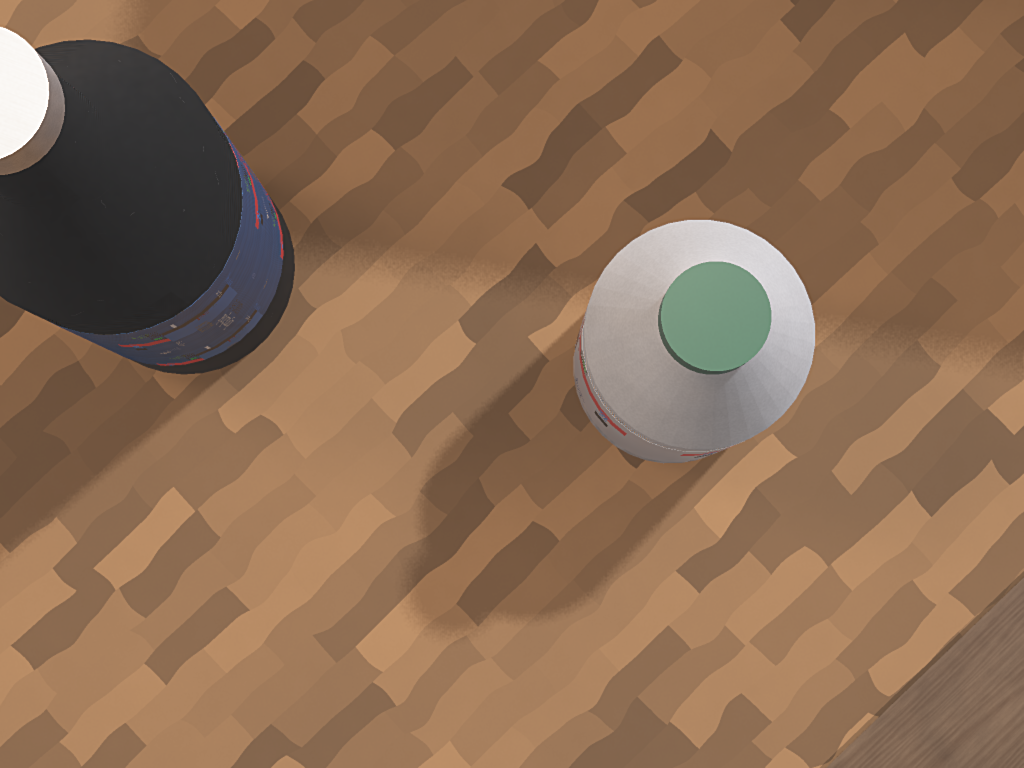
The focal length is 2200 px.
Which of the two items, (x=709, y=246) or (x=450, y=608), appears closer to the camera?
(x=709, y=246)

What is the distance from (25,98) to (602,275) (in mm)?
223

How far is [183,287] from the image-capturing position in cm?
59.1

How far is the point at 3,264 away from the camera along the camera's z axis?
56.5 cm

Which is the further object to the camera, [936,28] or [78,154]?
[936,28]

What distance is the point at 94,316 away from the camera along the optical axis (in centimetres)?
58.0

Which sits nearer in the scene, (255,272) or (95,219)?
(95,219)

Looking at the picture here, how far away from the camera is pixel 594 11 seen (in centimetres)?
77.7

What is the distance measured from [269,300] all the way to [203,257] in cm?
14.0

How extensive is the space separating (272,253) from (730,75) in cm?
18.3

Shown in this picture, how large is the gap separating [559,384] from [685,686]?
11.3 centimetres

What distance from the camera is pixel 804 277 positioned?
77.1cm

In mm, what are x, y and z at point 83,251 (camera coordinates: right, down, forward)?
(-108, -33, 552)

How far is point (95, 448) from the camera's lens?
2.515 ft

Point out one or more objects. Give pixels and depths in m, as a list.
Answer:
- bottle (692, 342): 0.595 m

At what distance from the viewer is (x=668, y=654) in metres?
0.761

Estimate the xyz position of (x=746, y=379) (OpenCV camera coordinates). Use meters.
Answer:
(0.066, -0.001, 0.622)

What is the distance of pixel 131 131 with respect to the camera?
54.5cm
